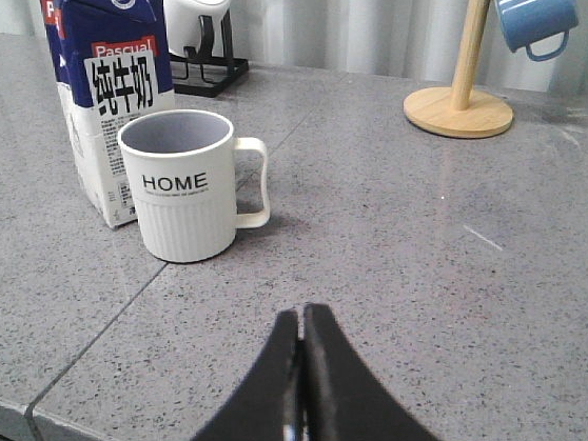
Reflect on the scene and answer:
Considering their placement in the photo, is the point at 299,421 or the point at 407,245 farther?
the point at 407,245

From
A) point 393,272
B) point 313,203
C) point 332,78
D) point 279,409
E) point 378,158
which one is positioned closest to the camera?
point 279,409

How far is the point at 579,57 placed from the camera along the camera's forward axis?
0.717m

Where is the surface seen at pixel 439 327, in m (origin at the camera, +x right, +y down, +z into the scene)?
(0.096, 0.071, 0.346)

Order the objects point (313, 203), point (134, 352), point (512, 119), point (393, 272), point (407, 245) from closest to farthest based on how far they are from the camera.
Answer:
1. point (134, 352)
2. point (393, 272)
3. point (407, 245)
4. point (313, 203)
5. point (512, 119)

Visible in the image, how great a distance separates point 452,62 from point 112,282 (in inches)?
22.82

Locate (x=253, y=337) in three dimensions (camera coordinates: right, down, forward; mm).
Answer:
(-26, 76, 340)

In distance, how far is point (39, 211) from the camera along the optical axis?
46.2cm

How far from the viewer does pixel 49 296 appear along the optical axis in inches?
14.67

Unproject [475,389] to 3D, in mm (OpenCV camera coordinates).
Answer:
(106, 98, 307)

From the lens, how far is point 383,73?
80.0cm

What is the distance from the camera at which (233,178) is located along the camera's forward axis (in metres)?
0.391

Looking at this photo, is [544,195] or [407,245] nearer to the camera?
[407,245]

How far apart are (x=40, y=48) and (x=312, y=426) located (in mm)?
934

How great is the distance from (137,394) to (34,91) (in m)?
0.550

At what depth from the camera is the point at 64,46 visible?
13.82 inches

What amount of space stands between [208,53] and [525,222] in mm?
412

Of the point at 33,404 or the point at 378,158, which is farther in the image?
the point at 378,158

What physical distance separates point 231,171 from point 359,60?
0.475m

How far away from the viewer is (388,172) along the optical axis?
0.521 metres

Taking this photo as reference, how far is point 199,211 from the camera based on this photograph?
37.6 centimetres

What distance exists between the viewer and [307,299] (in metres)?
0.369

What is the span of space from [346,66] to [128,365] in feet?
2.001
